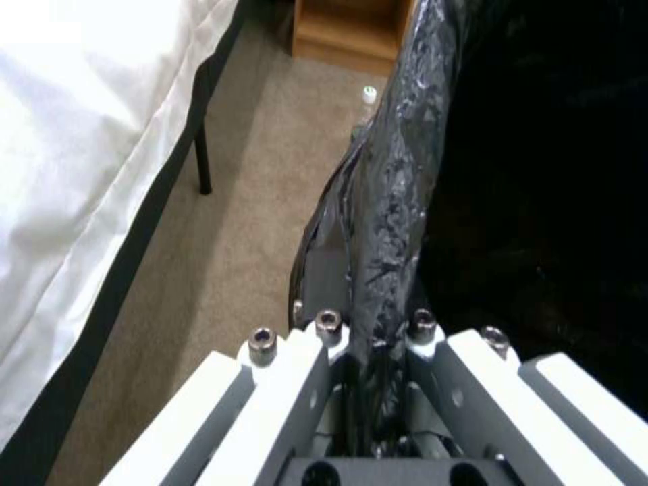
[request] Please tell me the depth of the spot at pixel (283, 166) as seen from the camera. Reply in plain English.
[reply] The distance between the lens and the spot at pixel (283, 166) is 876 mm.
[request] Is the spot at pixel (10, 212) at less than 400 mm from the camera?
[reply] Yes
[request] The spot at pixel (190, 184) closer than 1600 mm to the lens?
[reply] Yes
